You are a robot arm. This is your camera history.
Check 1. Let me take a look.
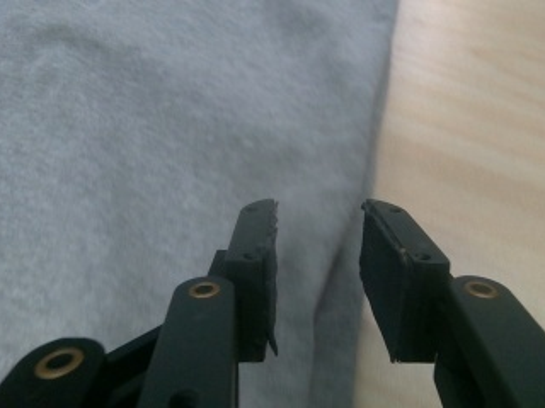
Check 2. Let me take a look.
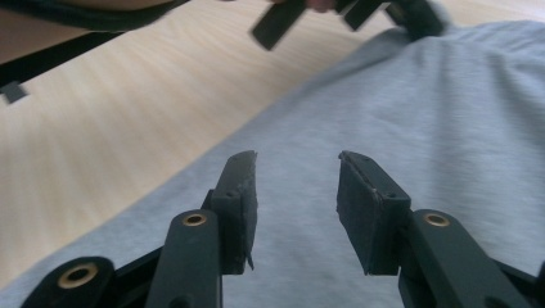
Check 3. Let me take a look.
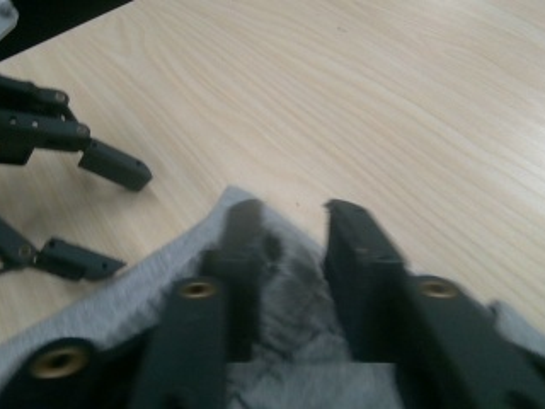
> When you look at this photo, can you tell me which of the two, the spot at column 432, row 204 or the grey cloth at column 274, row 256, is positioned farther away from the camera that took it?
the spot at column 432, row 204
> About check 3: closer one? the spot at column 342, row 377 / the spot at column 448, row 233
the spot at column 342, row 377
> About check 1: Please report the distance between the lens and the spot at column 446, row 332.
around 6.7 cm
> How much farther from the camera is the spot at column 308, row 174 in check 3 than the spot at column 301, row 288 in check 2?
8.9 cm
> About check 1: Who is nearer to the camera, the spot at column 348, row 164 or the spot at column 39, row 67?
the spot at column 348, row 164
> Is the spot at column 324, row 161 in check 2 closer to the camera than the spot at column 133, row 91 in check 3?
yes
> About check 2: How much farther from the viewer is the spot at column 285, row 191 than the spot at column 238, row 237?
around 11.2 cm
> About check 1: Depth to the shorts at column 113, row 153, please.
around 15.1 cm
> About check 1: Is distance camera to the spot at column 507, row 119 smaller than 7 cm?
no
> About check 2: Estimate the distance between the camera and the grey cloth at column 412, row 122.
around 18.7 cm
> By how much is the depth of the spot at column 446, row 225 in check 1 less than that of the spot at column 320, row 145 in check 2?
6.3 cm
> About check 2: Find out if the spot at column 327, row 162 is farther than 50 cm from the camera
no
